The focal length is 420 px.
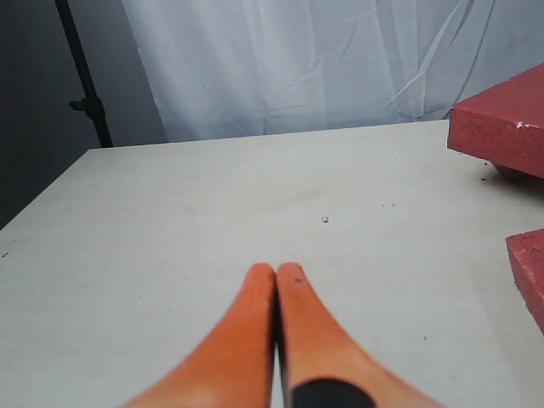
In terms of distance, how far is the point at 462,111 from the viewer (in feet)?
1.506

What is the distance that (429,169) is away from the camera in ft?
1.739

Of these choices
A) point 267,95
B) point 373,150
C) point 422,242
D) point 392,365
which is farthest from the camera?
point 267,95

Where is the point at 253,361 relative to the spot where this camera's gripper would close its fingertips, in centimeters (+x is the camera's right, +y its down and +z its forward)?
(-0.4, -0.2, -4.9)

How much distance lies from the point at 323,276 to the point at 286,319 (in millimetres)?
308

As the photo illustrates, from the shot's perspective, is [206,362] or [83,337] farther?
[83,337]

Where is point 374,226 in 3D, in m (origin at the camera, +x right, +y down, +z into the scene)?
(0.110, 0.044, 0.441)

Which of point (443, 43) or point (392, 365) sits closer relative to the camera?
point (392, 365)

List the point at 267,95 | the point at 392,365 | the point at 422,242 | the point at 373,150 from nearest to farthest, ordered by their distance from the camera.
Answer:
the point at 392,365 < the point at 422,242 < the point at 373,150 < the point at 267,95

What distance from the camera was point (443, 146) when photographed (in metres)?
0.578

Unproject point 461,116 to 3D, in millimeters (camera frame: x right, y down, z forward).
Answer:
(209, -75, 462)

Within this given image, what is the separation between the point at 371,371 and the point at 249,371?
0.064 feet

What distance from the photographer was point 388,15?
627 millimetres

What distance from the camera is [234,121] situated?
0.733 metres

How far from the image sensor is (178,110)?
73.5cm

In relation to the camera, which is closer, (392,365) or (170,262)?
(392,365)

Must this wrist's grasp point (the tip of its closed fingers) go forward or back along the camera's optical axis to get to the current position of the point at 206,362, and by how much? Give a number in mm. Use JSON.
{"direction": "back", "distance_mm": 49}

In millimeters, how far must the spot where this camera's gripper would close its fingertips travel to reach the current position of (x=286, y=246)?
313

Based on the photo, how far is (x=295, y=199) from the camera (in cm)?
50.9

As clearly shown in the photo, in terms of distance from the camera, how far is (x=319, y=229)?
44.8 cm

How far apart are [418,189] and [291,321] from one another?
442 mm

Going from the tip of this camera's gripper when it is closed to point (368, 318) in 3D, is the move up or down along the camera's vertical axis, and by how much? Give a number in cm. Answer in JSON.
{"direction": "down", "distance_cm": 7.5}

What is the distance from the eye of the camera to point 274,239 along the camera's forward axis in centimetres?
44.4

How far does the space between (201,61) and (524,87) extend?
461 mm

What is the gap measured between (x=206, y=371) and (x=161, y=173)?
22.51 inches

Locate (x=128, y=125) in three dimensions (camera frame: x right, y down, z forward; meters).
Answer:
(-0.268, -0.112, 0.799)

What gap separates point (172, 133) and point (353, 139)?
325mm
